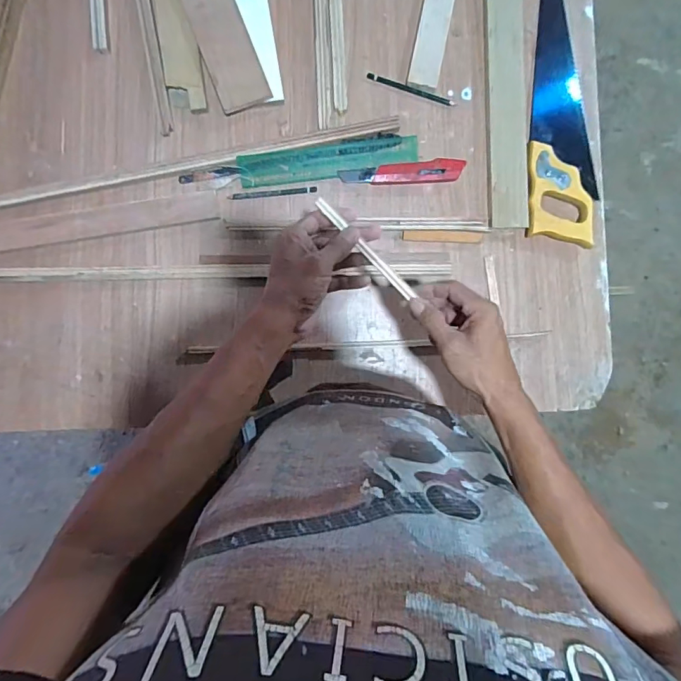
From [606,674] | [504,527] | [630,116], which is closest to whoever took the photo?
[606,674]

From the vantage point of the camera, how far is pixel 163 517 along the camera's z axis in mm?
376

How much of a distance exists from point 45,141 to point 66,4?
0.20 meters

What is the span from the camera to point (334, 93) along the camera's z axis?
2.108ft

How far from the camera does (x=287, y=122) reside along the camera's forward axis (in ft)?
2.14

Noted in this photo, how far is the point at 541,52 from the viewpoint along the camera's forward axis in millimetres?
655

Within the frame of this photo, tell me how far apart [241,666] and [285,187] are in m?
0.58

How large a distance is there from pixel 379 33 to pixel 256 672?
73.7 centimetres

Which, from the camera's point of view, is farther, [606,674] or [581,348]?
[581,348]

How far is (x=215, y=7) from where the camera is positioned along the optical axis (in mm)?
622

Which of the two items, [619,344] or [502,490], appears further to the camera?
[619,344]

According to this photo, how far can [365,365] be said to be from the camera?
67.1 centimetres

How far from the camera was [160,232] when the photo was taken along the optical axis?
66.3 cm

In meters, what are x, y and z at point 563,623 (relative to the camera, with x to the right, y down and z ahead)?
(0.102, 0.127, 0.221)

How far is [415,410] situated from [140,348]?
1.381ft

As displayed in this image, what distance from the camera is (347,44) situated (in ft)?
2.11

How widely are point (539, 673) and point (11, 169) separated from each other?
797mm

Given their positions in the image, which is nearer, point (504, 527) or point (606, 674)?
point (606, 674)

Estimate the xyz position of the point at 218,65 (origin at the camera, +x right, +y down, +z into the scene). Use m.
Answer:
(-0.168, -0.383, 0.631)

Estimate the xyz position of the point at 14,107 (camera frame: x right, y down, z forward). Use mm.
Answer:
(-444, -323, 650)

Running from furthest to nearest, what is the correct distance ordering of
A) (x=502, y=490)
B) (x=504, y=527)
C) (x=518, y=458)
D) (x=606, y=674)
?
1. (x=518, y=458)
2. (x=502, y=490)
3. (x=504, y=527)
4. (x=606, y=674)

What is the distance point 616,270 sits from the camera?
1453 mm

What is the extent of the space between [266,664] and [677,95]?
1.83m
